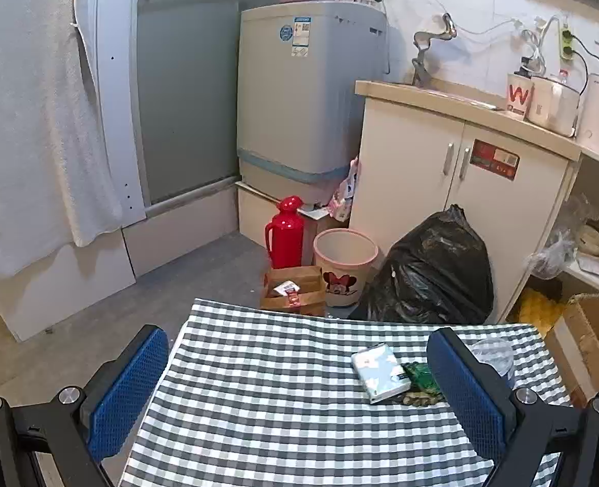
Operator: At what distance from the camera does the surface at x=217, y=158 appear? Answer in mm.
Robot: 1337
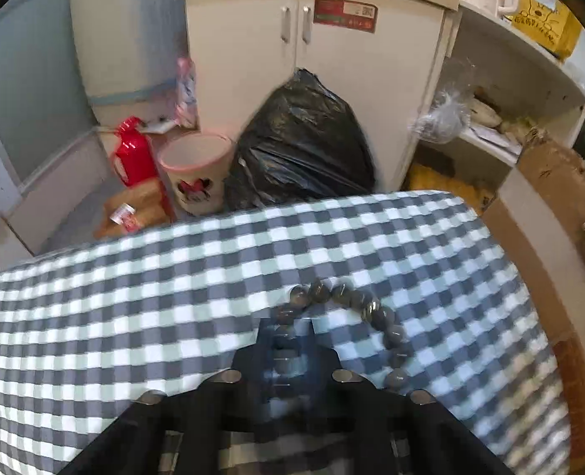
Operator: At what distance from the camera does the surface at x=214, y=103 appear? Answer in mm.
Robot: 727
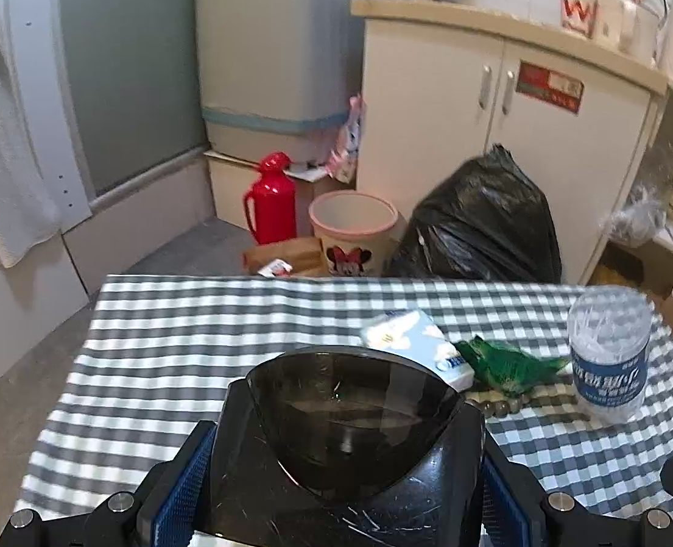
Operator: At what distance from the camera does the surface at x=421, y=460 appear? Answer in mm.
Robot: 77
